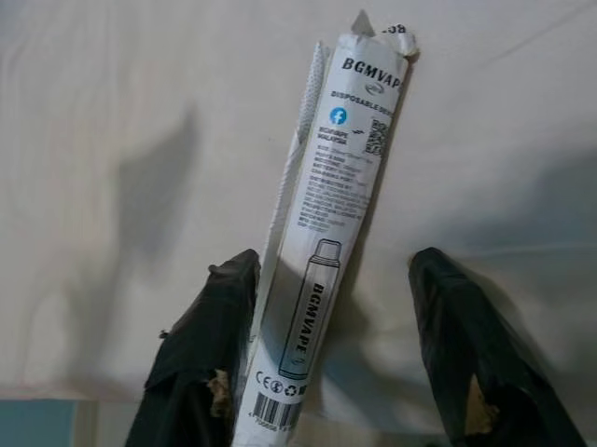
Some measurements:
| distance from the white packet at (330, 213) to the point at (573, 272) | 56 millimetres. |
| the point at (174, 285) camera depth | 159 millimetres. |
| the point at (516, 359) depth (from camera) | 64 millimetres. |
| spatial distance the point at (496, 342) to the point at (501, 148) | 45 millimetres. |
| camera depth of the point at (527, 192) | 86 millimetres. |
